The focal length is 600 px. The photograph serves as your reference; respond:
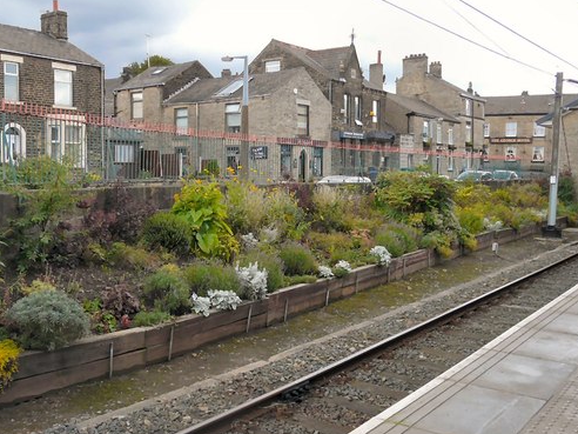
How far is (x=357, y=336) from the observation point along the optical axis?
9103 millimetres

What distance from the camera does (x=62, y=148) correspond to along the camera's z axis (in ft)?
32.1

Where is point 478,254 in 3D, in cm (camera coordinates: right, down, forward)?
(584, 116, 1875)

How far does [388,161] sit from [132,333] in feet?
61.5

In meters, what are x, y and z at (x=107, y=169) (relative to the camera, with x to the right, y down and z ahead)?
(-3.38, -0.88, 10.94)

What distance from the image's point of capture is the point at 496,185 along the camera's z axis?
95.9 ft

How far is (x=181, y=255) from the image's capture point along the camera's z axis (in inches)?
409

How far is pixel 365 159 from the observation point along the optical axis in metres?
23.3

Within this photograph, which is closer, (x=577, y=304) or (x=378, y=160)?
(x=577, y=304)

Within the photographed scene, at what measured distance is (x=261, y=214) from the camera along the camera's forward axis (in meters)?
12.5

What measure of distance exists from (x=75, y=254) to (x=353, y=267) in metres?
5.96

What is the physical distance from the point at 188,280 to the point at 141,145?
4211mm

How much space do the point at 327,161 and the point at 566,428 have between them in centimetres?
1710

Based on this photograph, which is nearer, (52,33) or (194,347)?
(194,347)

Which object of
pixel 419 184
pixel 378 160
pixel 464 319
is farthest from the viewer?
pixel 378 160

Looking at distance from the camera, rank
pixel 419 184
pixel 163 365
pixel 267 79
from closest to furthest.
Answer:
pixel 163 365
pixel 419 184
pixel 267 79

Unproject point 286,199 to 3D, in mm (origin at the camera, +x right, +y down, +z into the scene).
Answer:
(-72, -407, 13761)

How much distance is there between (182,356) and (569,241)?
19.7m

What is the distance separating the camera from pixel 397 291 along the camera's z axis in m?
12.9

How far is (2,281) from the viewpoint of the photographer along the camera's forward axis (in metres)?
7.34

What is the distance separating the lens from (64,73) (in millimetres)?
28198

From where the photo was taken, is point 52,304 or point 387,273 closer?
point 52,304

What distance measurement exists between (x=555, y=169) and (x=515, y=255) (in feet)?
22.3
